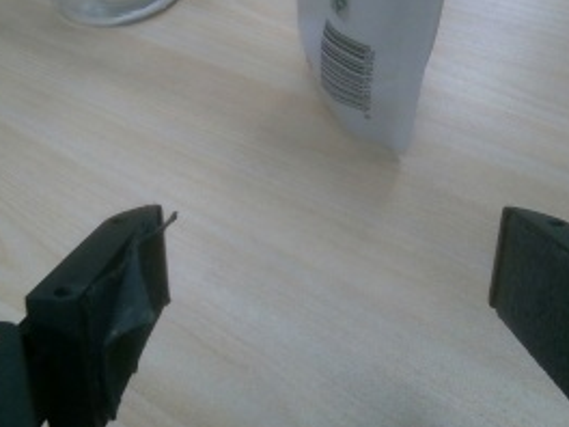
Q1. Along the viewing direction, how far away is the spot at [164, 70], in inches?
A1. 9.3 inches

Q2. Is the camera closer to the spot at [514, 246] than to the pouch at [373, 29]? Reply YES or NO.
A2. YES

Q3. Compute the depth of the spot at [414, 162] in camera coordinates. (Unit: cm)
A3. 19.1 centimetres

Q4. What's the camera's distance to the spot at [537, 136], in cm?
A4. 19.5 centimetres

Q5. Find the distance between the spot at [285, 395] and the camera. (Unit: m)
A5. 0.141 metres

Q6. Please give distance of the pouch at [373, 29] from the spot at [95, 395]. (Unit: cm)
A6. 13.5 centimetres

